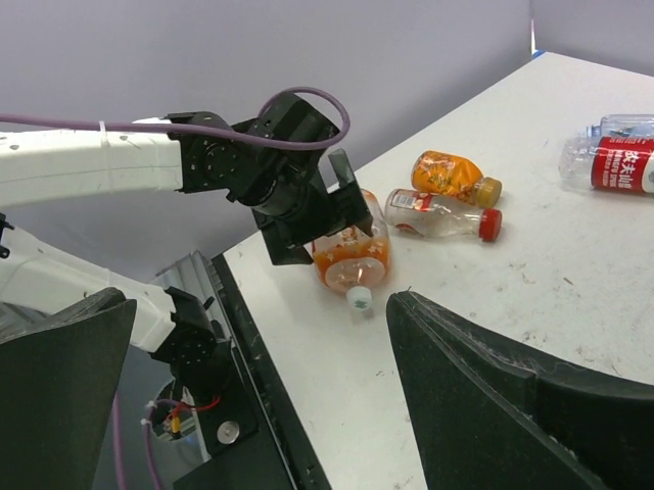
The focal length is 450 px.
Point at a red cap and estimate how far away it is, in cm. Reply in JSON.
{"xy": [489, 225], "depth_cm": 56.4}
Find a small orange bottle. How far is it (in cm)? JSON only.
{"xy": [454, 176], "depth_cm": 61.6}
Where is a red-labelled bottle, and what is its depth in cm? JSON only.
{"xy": [645, 168], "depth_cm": 49.8}
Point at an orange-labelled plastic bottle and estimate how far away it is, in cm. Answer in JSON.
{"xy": [346, 260], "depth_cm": 58.2}
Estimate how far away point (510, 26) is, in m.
0.80
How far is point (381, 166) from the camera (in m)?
0.78
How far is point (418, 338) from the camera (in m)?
0.12
